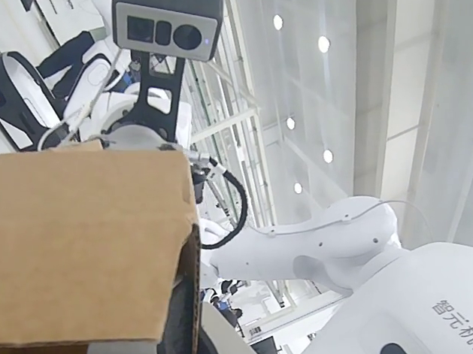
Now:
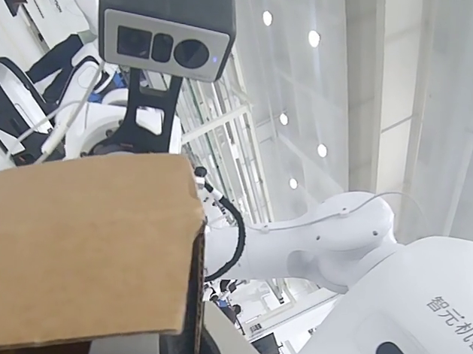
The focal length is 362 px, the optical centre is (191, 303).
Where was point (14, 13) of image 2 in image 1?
[27, 8]
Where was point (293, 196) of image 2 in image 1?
[298, 201]
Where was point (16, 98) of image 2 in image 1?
[26, 92]
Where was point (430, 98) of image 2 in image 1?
[437, 107]
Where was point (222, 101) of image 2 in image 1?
[230, 103]
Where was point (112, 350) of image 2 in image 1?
moved
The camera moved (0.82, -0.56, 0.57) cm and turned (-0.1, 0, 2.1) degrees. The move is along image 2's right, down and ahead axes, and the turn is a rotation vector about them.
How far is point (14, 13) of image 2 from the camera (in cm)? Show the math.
Same point in image 1: (27, 8)
Lens distortion: too large to triangulate
Depth by eye ≈ 175.0 cm
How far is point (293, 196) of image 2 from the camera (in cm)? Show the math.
Same point in image 1: (298, 201)
Lens distortion: small
With the camera's turn undone = (298, 201) rotated by (0.1, 0, -2.1) degrees = (294, 196)
Parallax in x = 294 - 293 = 1 px, too small to triangulate
Depth by eye ≈ 633.5 cm
